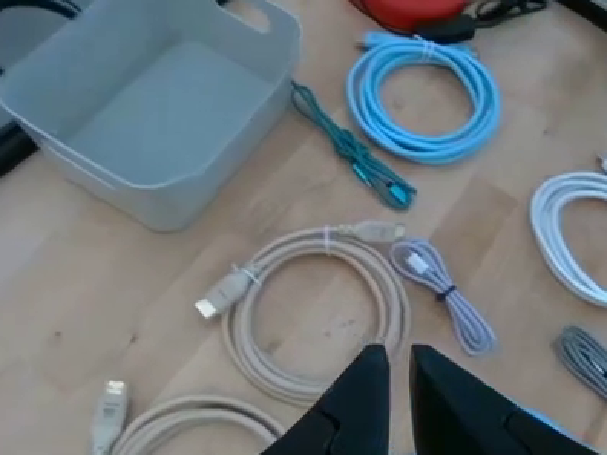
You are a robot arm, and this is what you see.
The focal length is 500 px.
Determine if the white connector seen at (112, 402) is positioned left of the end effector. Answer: yes
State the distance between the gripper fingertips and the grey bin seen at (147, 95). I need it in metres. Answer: 0.415 m
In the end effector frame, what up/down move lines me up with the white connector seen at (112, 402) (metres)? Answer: down: 0.142 m
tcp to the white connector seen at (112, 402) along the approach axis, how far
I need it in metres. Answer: 0.190 m
